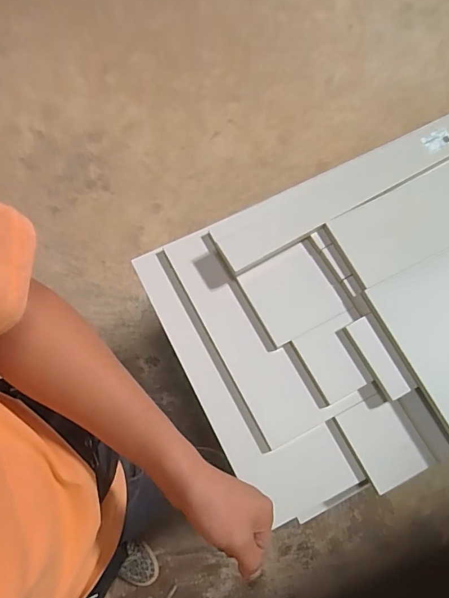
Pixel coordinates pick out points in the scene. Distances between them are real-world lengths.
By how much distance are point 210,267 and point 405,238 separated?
1.207 feet

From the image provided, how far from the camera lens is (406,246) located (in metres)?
0.792

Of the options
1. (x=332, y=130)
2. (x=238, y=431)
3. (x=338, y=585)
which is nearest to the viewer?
(x=238, y=431)

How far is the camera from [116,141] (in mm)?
1851

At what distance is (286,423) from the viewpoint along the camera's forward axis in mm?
761

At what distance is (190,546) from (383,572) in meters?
0.599

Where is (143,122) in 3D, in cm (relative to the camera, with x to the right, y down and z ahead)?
(-30.5, -66.8, 188.2)

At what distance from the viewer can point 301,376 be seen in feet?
2.561

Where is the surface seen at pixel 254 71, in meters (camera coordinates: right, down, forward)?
(0.133, -0.856, 1.857)

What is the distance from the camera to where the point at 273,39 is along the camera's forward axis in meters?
1.893

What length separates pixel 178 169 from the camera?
5.691 ft

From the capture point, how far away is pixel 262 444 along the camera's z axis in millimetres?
751

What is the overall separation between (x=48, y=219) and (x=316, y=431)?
4.492 feet

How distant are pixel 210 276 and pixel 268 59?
134.3 centimetres

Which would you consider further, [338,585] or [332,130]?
[332,130]

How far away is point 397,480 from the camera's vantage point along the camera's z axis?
0.694 meters

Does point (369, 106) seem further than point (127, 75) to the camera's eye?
No

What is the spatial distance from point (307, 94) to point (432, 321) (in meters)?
1.232

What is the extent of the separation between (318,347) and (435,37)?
1584mm

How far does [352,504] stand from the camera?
4.086 feet

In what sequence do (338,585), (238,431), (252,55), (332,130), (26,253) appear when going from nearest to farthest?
1. (26,253)
2. (238,431)
3. (338,585)
4. (332,130)
5. (252,55)

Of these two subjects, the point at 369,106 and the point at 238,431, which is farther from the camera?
the point at 369,106

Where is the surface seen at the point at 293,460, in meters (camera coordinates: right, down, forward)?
(0.127, 0.294, 0.734)
